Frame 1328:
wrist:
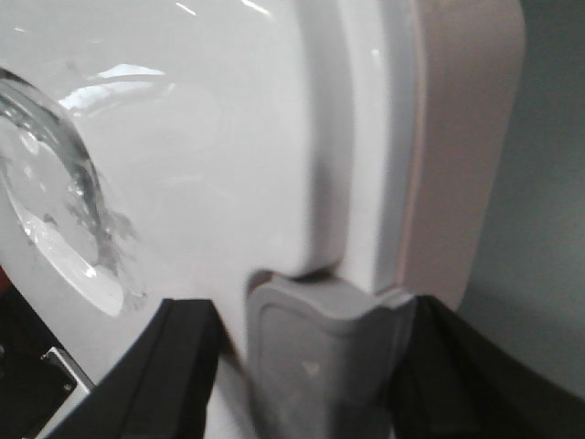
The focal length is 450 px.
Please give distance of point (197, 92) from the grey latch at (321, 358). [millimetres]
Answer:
The vector from point (197, 92) to the grey latch at (321, 358) has a length of 57 mm.
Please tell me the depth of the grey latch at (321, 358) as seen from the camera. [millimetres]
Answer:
The camera sees the grey latch at (321, 358) at a depth of 86 mm.
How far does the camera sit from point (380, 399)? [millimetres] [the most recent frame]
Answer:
Measured from the camera, point (380, 399) is 96 mm away.
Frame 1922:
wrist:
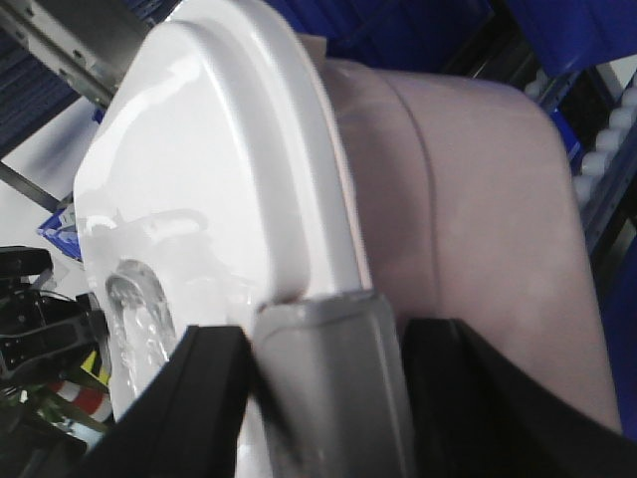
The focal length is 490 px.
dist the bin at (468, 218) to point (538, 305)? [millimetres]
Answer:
The vector from the bin at (468, 218) to point (538, 305) has a length of 34 mm.
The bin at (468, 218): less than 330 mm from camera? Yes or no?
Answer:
Yes.
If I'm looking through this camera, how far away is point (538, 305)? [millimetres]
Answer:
From the viewpoint of this photo, point (538, 305) is 141 mm away.
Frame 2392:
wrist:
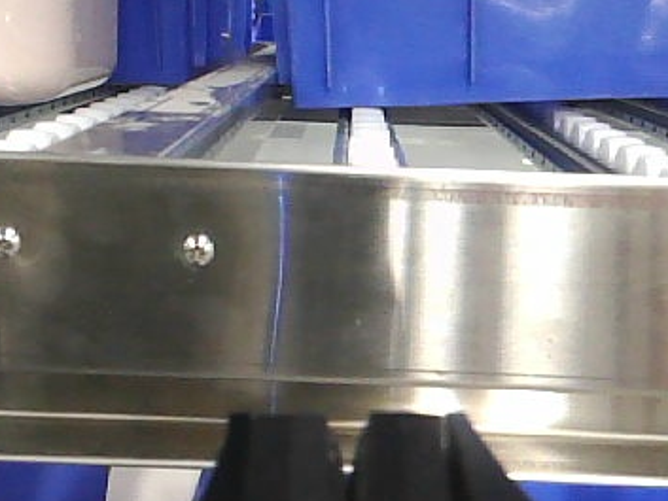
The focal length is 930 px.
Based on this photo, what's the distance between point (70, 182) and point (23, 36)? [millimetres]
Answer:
The straight-line distance between point (70, 182) and point (23, 36) is 278 mm.
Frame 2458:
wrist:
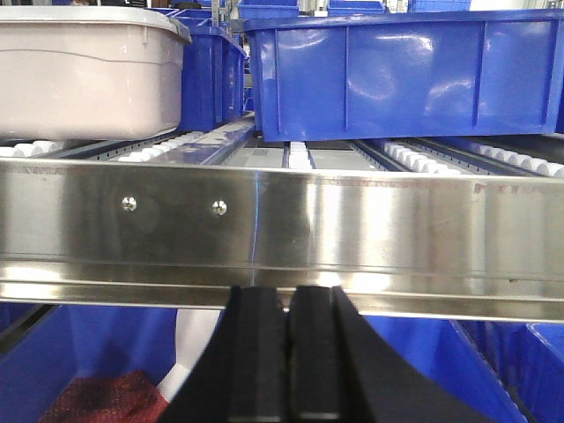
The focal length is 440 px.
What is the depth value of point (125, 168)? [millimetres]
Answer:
Point (125, 168) appears at a camera distance of 260 mm.
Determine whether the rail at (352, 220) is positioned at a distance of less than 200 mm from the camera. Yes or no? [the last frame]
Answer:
No.
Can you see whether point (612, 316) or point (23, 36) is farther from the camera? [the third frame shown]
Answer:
Of point (612, 316) and point (23, 36), the more remote from the camera is point (23, 36).
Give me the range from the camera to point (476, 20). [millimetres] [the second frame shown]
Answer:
The camera's distance to point (476, 20) comes out to 764 mm.
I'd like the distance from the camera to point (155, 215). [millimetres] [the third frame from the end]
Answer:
The distance from the camera to point (155, 215) is 151 mm.
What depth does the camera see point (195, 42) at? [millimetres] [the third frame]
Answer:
From the lens, point (195, 42) is about 735 mm away.
